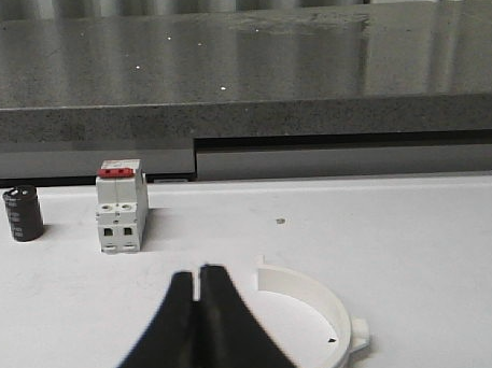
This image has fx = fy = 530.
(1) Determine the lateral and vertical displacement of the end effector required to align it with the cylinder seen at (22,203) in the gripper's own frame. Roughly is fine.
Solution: 16 centimeters to the left, 13 centimeters down
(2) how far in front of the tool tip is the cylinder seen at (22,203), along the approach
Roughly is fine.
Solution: About 34 centimeters
